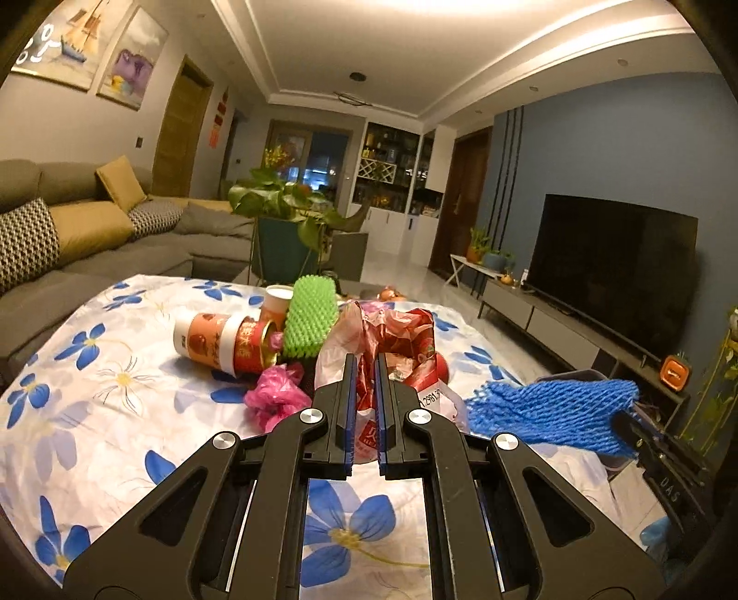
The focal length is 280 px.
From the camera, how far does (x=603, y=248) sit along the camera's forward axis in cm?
139.9

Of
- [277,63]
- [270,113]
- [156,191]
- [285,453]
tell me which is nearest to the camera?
[285,453]

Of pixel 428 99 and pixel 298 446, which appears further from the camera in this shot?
pixel 428 99

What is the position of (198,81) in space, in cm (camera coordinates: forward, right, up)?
(210.3, -197.7, 249.1)

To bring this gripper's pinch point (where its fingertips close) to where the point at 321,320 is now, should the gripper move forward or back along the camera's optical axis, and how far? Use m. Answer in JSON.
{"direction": "forward", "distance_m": 0.154}

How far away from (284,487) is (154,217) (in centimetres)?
210.2

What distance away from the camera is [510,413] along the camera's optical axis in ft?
0.65

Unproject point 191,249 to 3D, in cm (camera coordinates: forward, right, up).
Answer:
(141.2, -104.1, 26.9)

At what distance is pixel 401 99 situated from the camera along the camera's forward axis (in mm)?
3680

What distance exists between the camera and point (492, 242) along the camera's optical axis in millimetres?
2994

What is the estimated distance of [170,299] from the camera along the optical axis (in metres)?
0.39

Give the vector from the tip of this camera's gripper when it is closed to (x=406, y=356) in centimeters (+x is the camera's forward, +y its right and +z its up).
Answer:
(0.7, 1.9, 0.5)

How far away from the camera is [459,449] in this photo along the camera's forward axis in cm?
6.3

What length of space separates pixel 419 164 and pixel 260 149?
9.556 ft

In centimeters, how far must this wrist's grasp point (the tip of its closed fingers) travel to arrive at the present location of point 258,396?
14.5

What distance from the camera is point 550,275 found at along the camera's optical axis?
1.91m

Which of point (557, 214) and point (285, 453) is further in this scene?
point (557, 214)

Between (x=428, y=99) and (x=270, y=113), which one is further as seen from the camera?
(x=270, y=113)

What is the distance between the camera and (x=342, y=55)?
248.8 cm

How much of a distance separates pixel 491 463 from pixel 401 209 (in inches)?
206.14

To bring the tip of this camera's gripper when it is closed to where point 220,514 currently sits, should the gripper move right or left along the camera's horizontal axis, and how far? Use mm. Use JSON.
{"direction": "left", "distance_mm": 33}

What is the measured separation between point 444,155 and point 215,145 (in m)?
3.62

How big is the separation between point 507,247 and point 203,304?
2.96m

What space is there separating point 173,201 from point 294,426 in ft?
8.08

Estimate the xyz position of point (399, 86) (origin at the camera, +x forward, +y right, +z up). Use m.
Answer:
(3.202, 0.452, 2.980)

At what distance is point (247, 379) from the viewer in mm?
288

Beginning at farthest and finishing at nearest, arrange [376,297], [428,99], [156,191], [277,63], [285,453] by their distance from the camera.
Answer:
[428,99] → [277,63] → [156,191] → [376,297] → [285,453]
